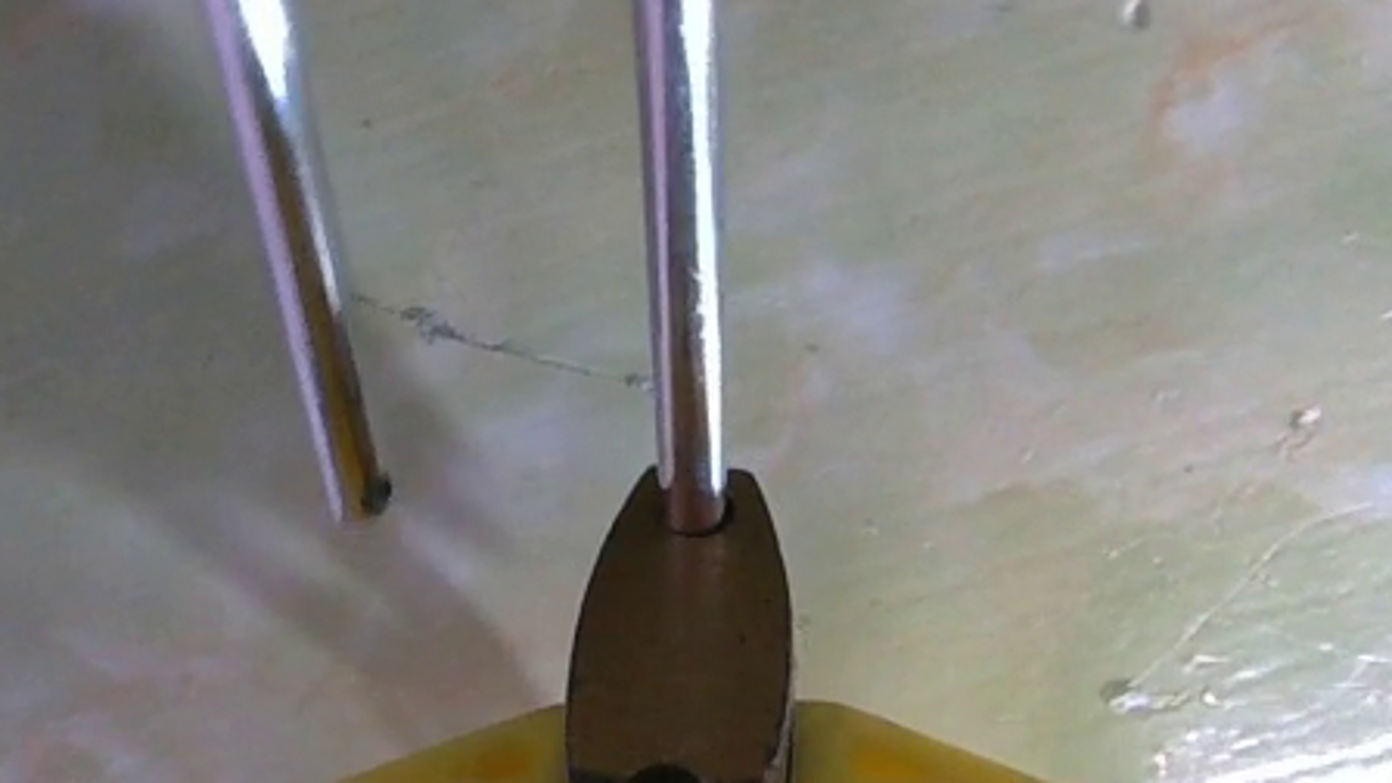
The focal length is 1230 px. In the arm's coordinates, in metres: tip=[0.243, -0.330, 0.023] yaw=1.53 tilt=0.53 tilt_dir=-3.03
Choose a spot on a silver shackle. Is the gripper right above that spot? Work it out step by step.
Silver shackle: at (675, 32)
Spot straight below the gripper: (688, 691)
Offset right in the picture: about 0.002 m
Offset up in the picture: about 0.044 m
Picture right, in the arm's axes = (cos(yaw), sin(yaw)) = (cos(1.53), sin(1.53)) = (0.041, 0.999)
Picture up, in the arm's axes = (-sin(yaw), cos(yaw)) = (-0.999, 0.041)
Move = offset right * picture right + offset up * picture up = 0.002 * (0.041, 0.999) + 0.044 * (-0.999, 0.041) = (-0.044, 0.004) m
New position = tip + move = (0.243, -0.330) + (-0.044, 0.004) = (0.199, -0.326) m
Length of the move = sqrt((-0.044)^2 + 0.004^2) = 0.044 m
Lined up (within 0.02 m)? 0.044 >= 0.02, so no
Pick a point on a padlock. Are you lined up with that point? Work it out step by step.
Padlock: at (691, 187)
Spot straight below the gripper: (688, 691)
Offset right in the picture: about 0.003 m
Offset up in the picture: about 0.036 m
Picture right, in the arm's axes = (cos(yaw), sin(yaw)) = (cos(1.53), sin(1.53)) = (0.041, 0.999)
Picture up, in the arm's axes = (-sin(yaw), cos(yaw)) = (-0.999, 0.041)
Move = offset right * picture right + offset up * picture up = 0.003 * (0.041, 0.999) + 0.036 * (-0.999, 0.041) = (-0.036, 0.004) m
New position = tip + move = (0.243, -0.330) + (-0.036, 0.004) = (0.207, -0.326) m
Length of the move = sqrt((-0.036)^2 + 0.004^2) = 0.036 m
Lined up (within 0.02 m)? 0.036 >= 0.02, so no
